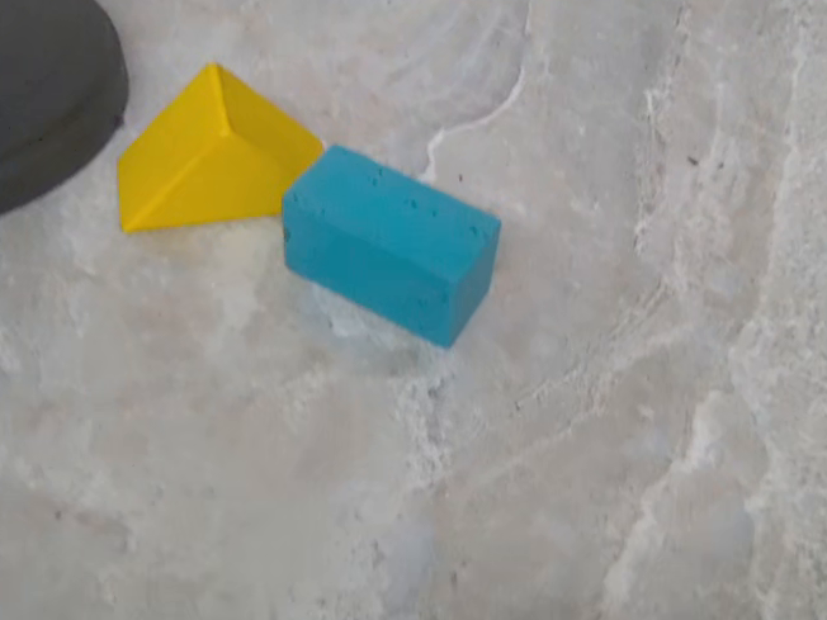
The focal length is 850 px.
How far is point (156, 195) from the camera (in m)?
0.229
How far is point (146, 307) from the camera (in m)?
0.218
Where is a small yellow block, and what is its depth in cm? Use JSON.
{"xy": [221, 155], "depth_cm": 22.7}
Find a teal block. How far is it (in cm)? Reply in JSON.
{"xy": [382, 238], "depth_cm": 21.2}
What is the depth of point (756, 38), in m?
0.339
